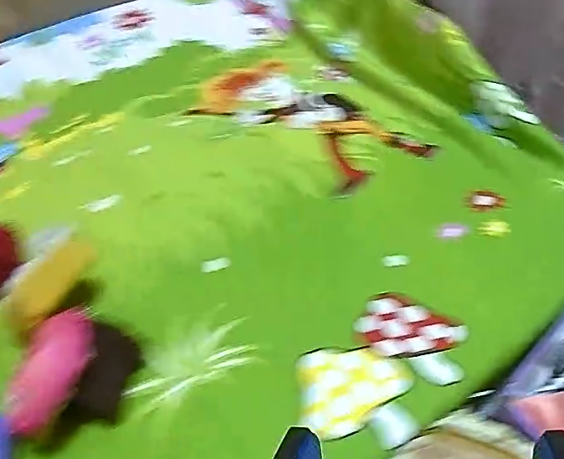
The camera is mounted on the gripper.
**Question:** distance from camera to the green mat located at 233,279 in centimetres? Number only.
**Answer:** 33.7

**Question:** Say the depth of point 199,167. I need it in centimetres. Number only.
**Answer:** 43.4

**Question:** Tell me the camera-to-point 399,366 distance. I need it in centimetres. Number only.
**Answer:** 28.0

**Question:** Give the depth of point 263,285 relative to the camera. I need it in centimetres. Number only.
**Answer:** 33.2

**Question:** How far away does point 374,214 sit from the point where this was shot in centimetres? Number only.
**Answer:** 38.1

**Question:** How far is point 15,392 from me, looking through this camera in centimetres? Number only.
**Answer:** 24.0

